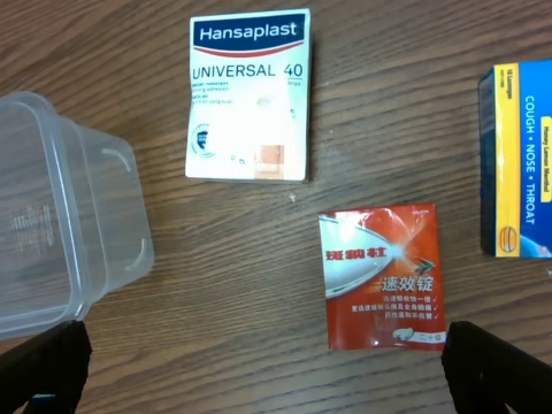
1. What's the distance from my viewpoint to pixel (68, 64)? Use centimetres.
30.5 centimetres
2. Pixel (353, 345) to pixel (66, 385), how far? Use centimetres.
18.4 centimetres
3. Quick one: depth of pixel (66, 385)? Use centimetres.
8.4 centimetres
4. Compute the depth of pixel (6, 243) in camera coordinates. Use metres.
0.321 metres
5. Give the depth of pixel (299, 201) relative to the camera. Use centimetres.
26.9 centimetres
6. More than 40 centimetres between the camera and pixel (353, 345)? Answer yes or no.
no
